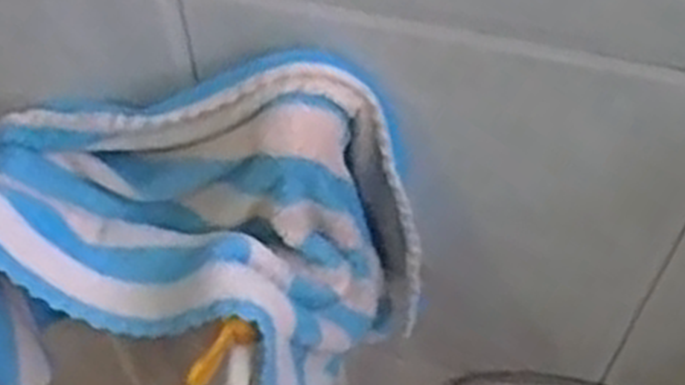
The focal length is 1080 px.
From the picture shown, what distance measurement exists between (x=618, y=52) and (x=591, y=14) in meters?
0.029

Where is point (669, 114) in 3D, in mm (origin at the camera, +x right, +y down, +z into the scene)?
(167, -40, 554)

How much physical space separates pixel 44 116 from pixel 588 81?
0.330m

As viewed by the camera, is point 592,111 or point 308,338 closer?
point 592,111

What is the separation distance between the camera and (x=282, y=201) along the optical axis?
1.865ft

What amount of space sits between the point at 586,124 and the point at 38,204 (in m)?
0.323

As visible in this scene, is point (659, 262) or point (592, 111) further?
point (659, 262)

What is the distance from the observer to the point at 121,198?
66.9 cm

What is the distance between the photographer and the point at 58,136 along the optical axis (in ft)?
2.144

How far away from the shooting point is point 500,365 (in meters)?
0.882

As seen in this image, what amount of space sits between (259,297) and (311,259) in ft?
0.160

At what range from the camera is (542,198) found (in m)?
0.644

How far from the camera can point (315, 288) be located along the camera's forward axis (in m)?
0.598

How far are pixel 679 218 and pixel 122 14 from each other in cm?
33.7

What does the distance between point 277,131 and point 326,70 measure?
0.041 m

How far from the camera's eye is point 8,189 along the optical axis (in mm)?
644

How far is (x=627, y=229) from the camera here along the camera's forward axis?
65.1 cm

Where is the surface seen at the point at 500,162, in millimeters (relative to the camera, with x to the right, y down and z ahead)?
(91, -17, 621)

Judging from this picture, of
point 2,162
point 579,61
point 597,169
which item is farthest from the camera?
point 2,162

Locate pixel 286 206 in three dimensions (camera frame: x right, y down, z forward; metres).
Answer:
(-0.030, 0.007, 0.572)

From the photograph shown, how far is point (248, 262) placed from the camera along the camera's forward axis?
0.587m

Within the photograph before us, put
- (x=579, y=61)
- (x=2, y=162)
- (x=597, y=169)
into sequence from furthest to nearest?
(x=2, y=162)
(x=597, y=169)
(x=579, y=61)
